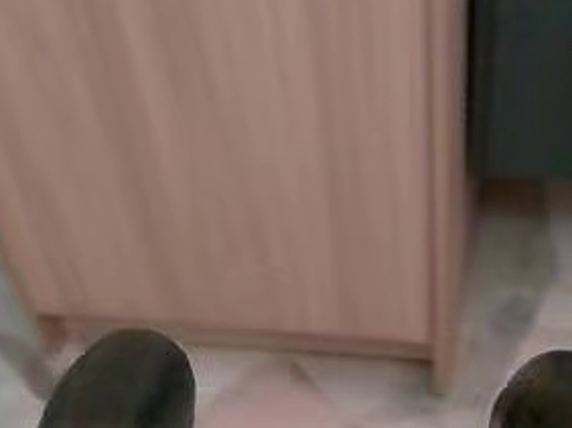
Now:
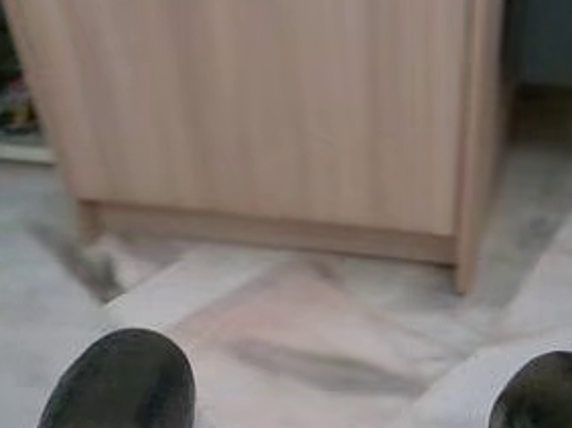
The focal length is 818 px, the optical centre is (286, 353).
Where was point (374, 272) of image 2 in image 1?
[350, 374]
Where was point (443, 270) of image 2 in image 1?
[421, 367]
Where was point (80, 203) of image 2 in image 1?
[37, 316]
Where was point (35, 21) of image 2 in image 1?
out of view
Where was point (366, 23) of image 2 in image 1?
[322, 148]
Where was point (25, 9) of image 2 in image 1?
out of view
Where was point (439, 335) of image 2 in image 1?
out of view
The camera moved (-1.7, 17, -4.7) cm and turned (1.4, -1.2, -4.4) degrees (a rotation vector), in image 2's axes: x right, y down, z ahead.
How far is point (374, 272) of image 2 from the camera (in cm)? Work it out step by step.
In image 1: (350, 374)
Lens distortion: small
Without the rotation = (350, 374) rotated by (-1.4, 1.2, 4.4) degrees = (365, 400)
Parallax in y = 400 − 272 = 128 px
Pixels from centre = 400 − 353 = 47 px
Depth = (focal length × move down − pixels from centre × move ahead) / parallax = (818 × 17 − 47 × (-4.7)) / 128 = (13906 − (-220.9)) / 128 = 14126.9 / 128 = 110.4 cm
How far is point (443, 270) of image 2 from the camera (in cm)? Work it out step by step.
In image 1: (421, 367)
Lens distortion: small
Without the rotation = (421, 367) rotated by (-1.4, 1.2, 4.4) degrees = (437, 398)
Parallax in y = 398 − 270 = 128 px
Pixels from centre = 398 − 353 = 45 px
Depth = (focal length × move down − pixels from centre × move ahead) / parallax = (818 × 17 − 45 × (-4.7)) / 128 = (13906 − (-211.5)) / 128 = 14117.5 / 128 = 110.3 cm
